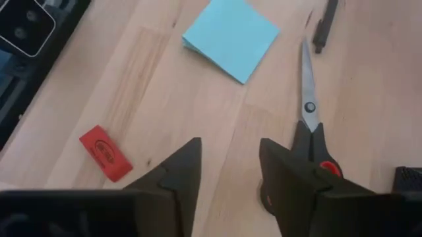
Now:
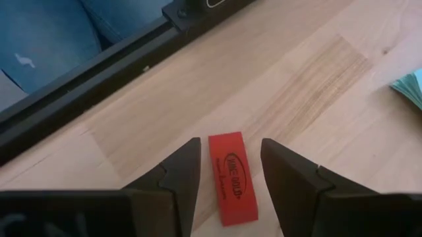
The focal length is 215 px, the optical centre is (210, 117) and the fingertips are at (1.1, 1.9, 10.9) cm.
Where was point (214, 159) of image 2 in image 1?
[89, 149]
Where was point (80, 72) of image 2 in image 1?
out of view
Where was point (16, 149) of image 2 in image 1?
out of view
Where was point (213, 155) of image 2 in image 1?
[87, 147]
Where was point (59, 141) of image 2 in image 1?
out of view
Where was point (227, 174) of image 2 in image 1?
[100, 153]
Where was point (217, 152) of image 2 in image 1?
[89, 144]
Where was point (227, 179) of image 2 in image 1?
[101, 156]
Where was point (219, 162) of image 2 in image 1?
[93, 149]
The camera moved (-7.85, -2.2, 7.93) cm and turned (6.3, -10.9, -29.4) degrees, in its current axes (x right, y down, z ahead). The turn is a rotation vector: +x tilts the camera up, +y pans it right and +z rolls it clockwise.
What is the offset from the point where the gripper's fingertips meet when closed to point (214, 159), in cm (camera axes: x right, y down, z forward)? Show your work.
In image 1: (89, 149)
Lens distortion: small
Corrected for the turn = (89, 149) rotated by (-6.3, 10.9, 29.4) degrees = (130, 119)
Disparity in x = 130 - 214 = -84 px
Pixels from centre = 130 - 210 = -80 px
Depth = (focal length * move right - pixels from centre * move ahead) / disparity = (215 * (-7.85) - (-80) * 7.93) / (-84) = (-1687.75 - (-634.4)) / (-84) = -1053.35 / (-84) = 12.5 cm
Right of the camera = (x - centre x) * depth / focal length = (214 - 210) * 12.5 / 215 = 0.2 cm
Down from the camera = (y - centre y) * depth / focal length = (159 - 117) * 12.5 / 215 = 2.4 cm
From the fingertips = (right, down, depth) - fingertips = (0.2, 2.4, 12.5) - (1.1, 1.9, 10.9) = (-0.9, 0.5, 1.6) cm
Would the fingertips close on that exact spot? maybe
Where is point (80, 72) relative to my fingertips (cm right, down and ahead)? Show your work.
In image 1: out of view, so can't triangulate
Depth by eye ~ 13.5 cm
Right of the camera = (x - centre x) * depth / focal length = (80 - 210) * 13.5 / 215 = -8.2 cm
Down from the camera = (y - centre y) * depth / focal length = (72 - 117) * 13.5 / 215 = -2.8 cm
From the fingertips = (right, down, depth) - fingertips = (-8.2, -2.8, 13.5) - (1.1, 1.9, 10.9) = (-9.3, -4.7, 2.6) cm
Would the fingertips close on that exact spot? no
